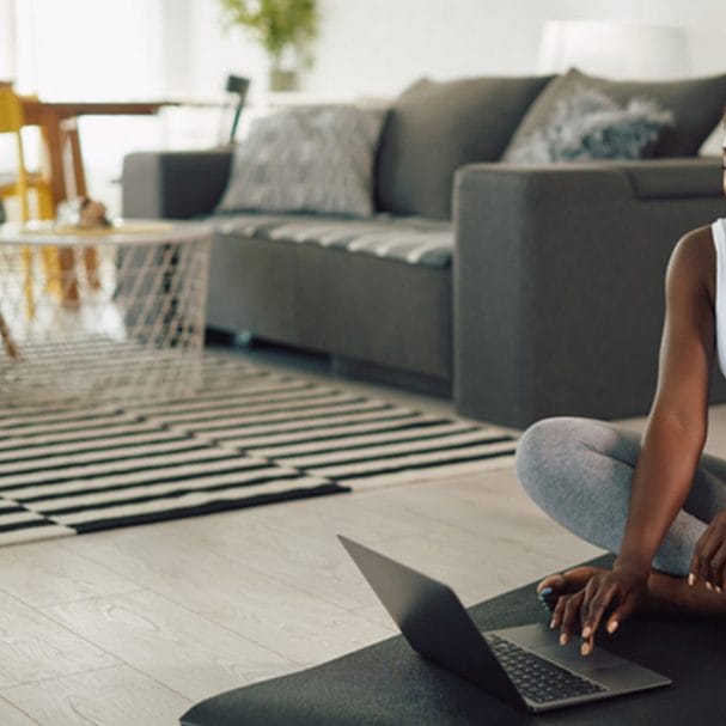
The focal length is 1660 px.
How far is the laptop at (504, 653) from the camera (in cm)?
189.0
